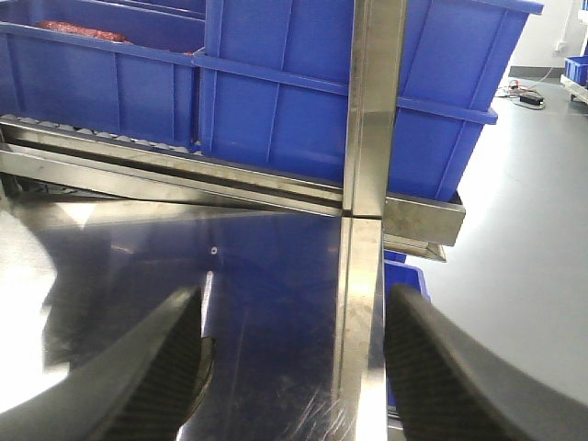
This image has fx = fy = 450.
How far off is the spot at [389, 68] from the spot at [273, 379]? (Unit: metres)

Around 0.402 metres.

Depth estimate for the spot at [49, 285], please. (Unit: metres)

It's 0.539 metres away.

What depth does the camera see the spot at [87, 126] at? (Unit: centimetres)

About 85.4 centimetres from the camera.

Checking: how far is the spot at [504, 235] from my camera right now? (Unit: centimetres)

217.5 centimetres, roughly.

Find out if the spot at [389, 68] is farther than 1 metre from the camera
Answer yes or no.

No.

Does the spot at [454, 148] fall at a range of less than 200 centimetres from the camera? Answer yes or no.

Yes.

